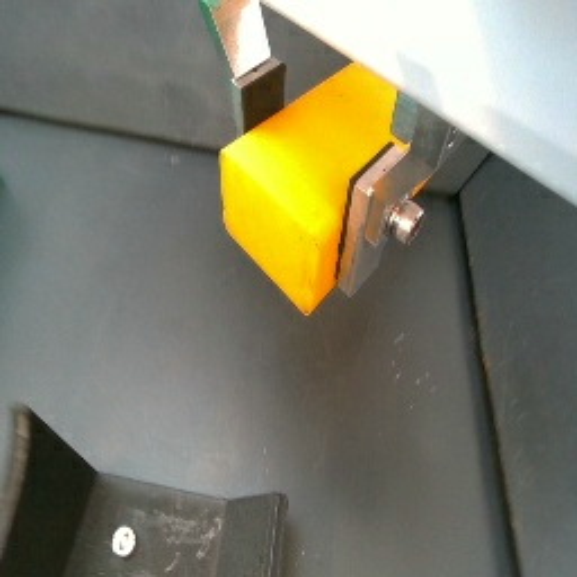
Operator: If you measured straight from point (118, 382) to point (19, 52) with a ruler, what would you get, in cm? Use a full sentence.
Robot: The distance of point (118, 382) from point (19, 52) is about 25.6cm.
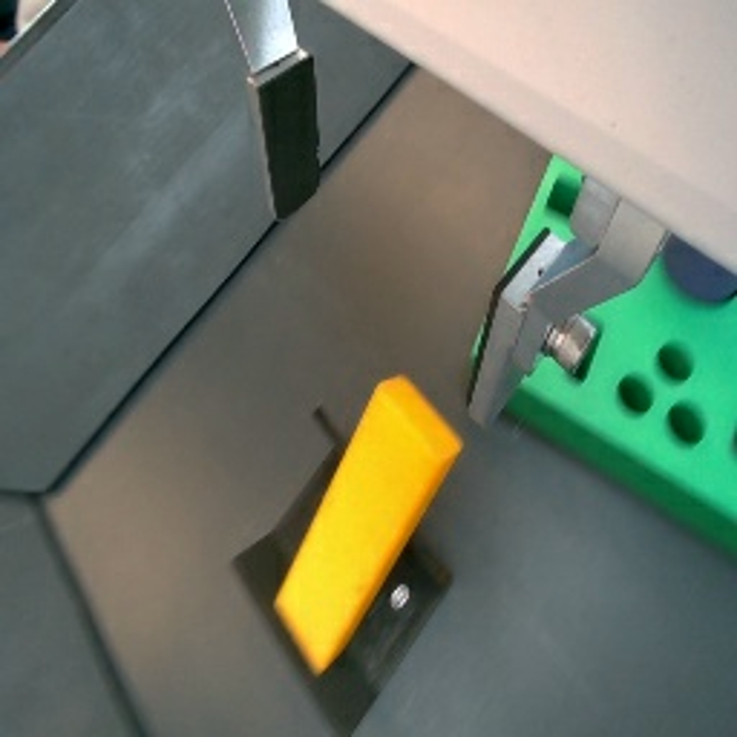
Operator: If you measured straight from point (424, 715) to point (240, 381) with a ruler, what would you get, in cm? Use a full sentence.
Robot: The distance of point (424, 715) from point (240, 381) is about 24.9cm.
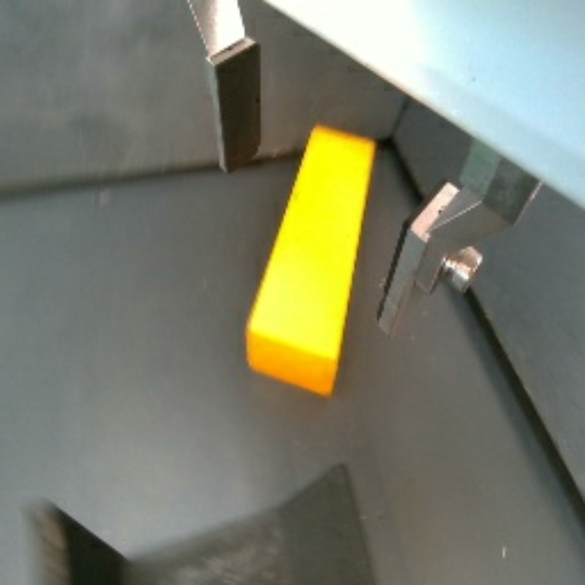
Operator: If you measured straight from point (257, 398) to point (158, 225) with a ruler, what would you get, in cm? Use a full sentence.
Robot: The distance of point (257, 398) from point (158, 225) is about 13.0cm.
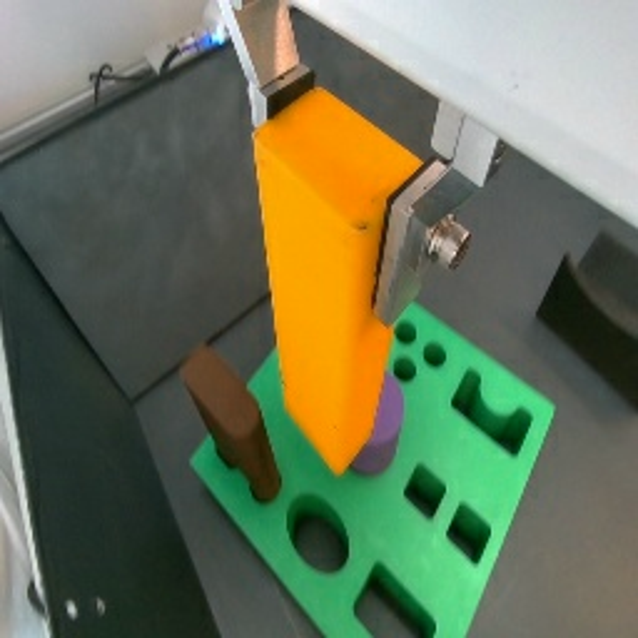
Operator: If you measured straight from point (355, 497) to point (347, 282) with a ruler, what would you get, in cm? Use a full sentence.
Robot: The distance of point (355, 497) from point (347, 282) is about 22.4cm.
